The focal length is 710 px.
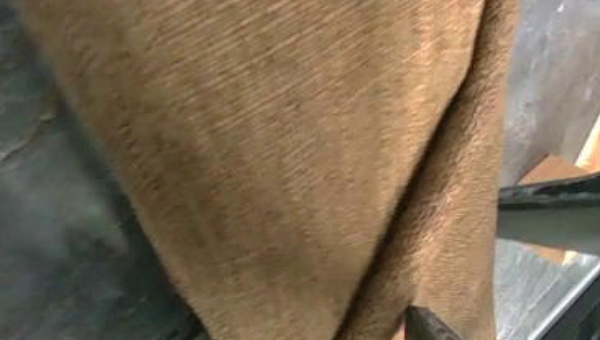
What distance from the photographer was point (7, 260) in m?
0.107

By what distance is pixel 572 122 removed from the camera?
0.267 m

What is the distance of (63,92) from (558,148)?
0.211 meters

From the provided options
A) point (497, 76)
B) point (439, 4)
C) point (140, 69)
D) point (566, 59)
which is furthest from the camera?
point (566, 59)

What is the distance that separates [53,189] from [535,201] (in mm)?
123

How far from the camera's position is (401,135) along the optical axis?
0.122 m

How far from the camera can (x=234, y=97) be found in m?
0.098

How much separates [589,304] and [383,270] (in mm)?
317

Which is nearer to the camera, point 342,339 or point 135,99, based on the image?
point 135,99

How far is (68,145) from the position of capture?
10.7 cm

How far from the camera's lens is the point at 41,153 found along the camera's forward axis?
0.343ft

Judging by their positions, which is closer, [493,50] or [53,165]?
[53,165]

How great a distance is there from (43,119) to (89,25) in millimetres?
23

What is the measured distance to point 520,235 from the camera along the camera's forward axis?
0.200 metres

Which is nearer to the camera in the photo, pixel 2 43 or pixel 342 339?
pixel 2 43

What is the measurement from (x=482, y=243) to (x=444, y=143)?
3.9 centimetres

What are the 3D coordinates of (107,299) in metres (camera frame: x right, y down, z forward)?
(-0.034, 0.023, 0.126)

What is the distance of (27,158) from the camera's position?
103mm

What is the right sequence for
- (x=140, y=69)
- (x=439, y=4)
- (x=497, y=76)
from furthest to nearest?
(x=497, y=76) > (x=439, y=4) > (x=140, y=69)

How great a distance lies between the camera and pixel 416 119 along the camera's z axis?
0.403 ft

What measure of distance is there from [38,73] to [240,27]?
2.9cm

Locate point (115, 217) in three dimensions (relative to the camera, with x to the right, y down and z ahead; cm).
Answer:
(-3.1, 0.8, 12.0)

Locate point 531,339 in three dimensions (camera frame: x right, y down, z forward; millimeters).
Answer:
(123, 90, 369)
